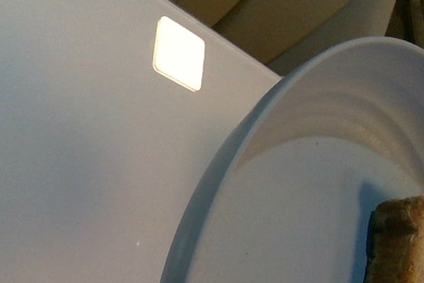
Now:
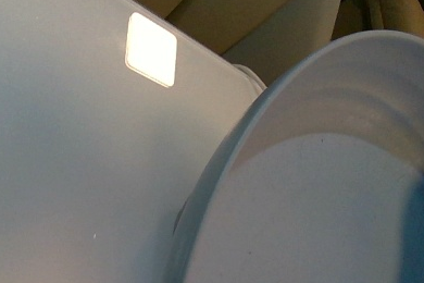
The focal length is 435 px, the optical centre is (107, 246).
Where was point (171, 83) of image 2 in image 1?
[198, 86]
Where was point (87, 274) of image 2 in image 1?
[115, 276]
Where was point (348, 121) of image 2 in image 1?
moved
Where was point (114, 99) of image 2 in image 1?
[144, 102]
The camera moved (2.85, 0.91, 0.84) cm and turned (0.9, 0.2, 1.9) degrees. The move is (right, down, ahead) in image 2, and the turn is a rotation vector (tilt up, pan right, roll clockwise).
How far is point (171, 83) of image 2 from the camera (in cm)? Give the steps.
Match in image 1: (198, 86)
Lens distortion: small
With the camera's turn undone = (198, 86) rotated by (-0.9, -0.2, -1.9) degrees = (191, 91)
Shift in x = 191 − 171 = 20 px
Pixels from centre = 191 − 107 = 84 px
Depth = (focal length × move right − pixels from centre × move ahead) ÷ shift = (435 × 2.85 − 84 × 0.84) ÷ 20 = (1239.75 − 70.56) ÷ 20 = 1169.19 ÷ 20 = 58.5 cm
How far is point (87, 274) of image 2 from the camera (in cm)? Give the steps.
Match in image 1: (115, 276)
Lens distortion: small
With the camera's turn undone = (115, 276) rotated by (-0.9, -0.2, -1.9) degrees = (115, 283)
Shift in x = 115 − 87 = 28 px
Pixels from centre = 115 − 107 = 8 px
Depth = (focal length × move right − pixels from centre × move ahead) ÷ shift = (435 × 2.85 − 8 × 0.84) ÷ 28 = (1239.75 − 6.72) ÷ 28 = 1233.03 ÷ 28 = 44.0 cm
